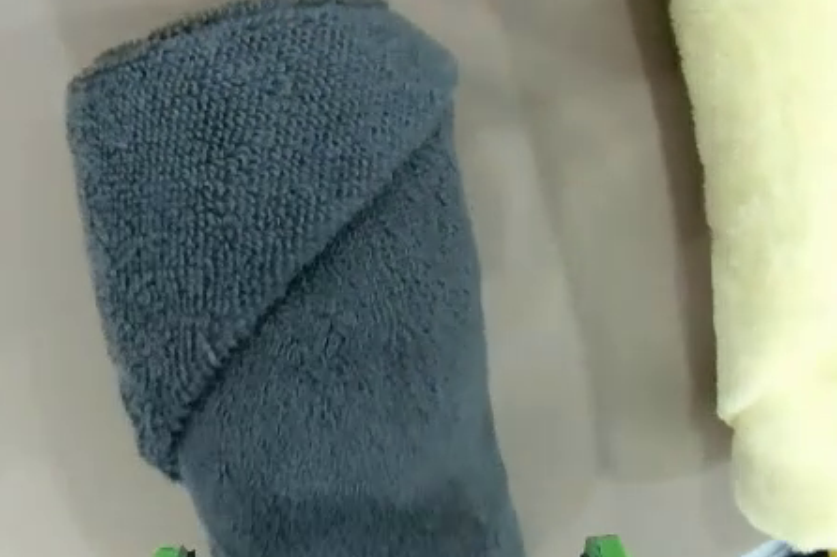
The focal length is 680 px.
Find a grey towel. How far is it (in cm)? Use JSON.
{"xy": [308, 437], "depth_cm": 13.2}
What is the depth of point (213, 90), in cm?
10.5
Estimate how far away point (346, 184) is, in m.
0.115
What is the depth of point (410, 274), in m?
0.131
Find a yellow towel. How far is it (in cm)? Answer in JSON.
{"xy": [804, 229], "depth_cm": 16.1}
